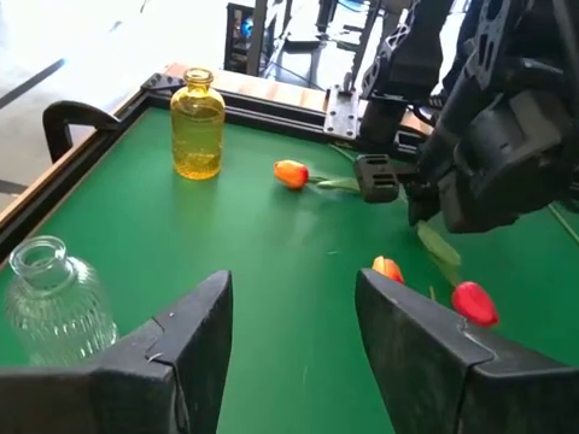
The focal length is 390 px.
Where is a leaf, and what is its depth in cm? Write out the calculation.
Position in the image: (440, 248)
Endpoints: (416, 225), (458, 266)
Size in the image = √((458 - 416)² + (266 - 225)²) = 59 px
Actual size ≈ 6.5 cm
Distance from the camera = focal length · actual size / size in the image = 390 · 6.5 / 59 = 43.0 cm
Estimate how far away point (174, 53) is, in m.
2.836
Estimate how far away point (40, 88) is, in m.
2.258
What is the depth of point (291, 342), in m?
0.349
